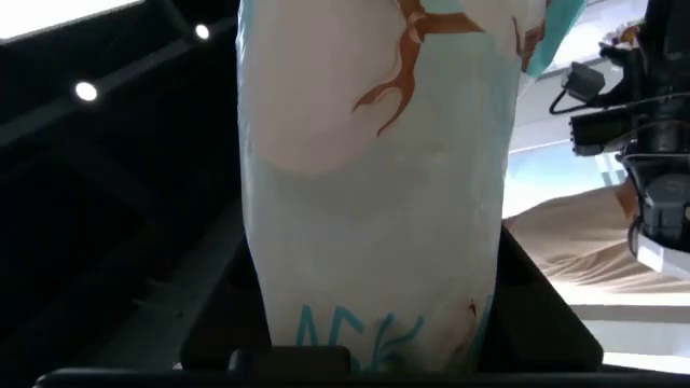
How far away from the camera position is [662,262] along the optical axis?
53.7cm

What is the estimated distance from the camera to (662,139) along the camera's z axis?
0.451 m

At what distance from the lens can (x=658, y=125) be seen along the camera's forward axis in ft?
1.462

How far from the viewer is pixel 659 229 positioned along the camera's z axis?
1.741ft

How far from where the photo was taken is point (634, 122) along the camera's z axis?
462mm

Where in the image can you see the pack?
(376, 162)
